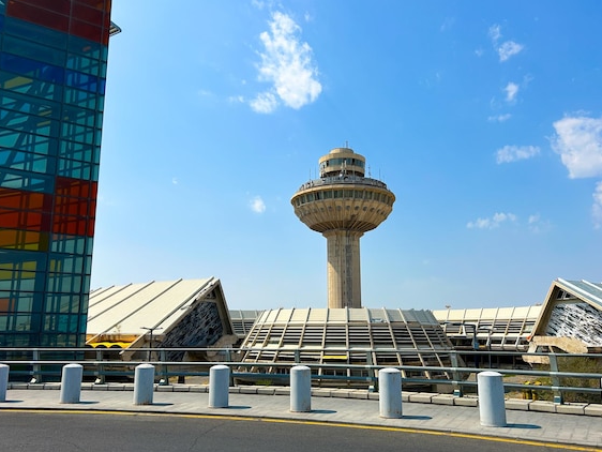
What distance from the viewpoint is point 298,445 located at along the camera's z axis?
7.96 meters

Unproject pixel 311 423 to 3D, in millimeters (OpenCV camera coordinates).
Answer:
(220, 4249, 9804)

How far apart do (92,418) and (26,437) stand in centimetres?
194

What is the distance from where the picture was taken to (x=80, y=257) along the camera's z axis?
26.5 metres

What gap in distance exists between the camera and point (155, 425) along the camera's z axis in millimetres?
9703

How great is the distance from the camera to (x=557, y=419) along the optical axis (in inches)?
382

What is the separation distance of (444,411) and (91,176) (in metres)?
24.3

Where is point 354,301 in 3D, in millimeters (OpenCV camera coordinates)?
(7823, 11143, 67531)

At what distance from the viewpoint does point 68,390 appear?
12612 millimetres

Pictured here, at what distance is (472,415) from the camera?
10371mm

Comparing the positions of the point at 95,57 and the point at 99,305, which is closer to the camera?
the point at 95,57

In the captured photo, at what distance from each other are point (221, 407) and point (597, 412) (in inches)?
340

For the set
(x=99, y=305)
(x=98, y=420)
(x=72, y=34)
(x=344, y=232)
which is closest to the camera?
(x=98, y=420)

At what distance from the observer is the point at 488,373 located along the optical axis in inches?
370

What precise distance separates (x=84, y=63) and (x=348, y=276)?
48851mm

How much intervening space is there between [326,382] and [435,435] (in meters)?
30.0

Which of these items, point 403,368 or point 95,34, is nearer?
point 403,368

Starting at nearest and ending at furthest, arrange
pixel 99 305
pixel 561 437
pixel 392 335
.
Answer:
pixel 561 437, pixel 392 335, pixel 99 305

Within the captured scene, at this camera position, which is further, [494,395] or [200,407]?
[200,407]

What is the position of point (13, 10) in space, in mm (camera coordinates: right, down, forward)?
(-15959, -11970, 25803)

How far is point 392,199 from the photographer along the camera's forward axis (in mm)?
77433

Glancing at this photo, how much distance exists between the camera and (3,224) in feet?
77.7

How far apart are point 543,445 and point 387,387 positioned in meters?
3.25
